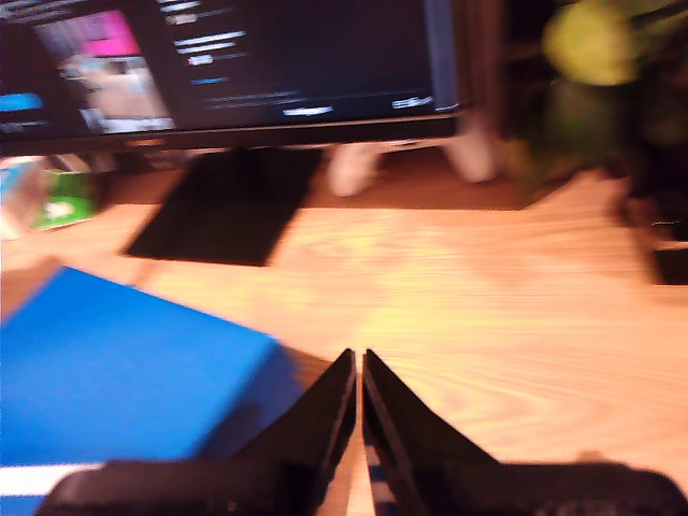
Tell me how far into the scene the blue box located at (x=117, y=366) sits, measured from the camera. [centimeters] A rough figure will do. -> Approximately 26cm.
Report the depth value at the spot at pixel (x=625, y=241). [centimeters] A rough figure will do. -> It's roughly 38cm from the lens.
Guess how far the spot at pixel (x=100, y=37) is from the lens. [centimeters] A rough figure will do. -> The camera is 38cm from the spot at pixel (x=100, y=37).
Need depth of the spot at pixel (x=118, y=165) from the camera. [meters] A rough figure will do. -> Roughly 0.66m.
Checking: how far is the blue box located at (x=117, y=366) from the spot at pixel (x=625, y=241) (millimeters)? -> Approximately 363mm.
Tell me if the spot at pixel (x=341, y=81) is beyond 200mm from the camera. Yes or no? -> yes
